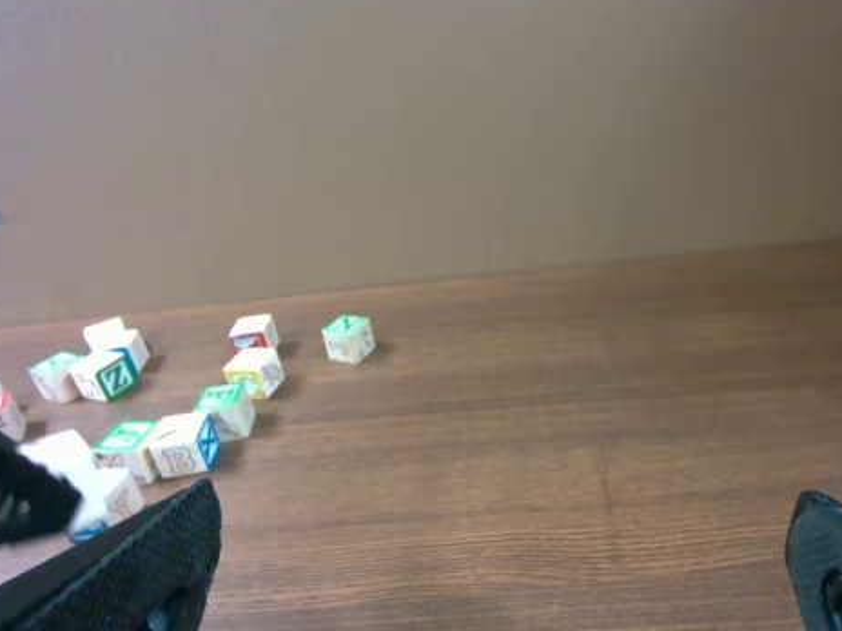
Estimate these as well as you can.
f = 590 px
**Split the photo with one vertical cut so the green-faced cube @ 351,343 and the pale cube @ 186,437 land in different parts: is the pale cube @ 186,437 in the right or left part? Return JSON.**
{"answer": "left"}

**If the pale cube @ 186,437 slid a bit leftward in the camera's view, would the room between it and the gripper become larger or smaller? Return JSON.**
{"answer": "larger"}

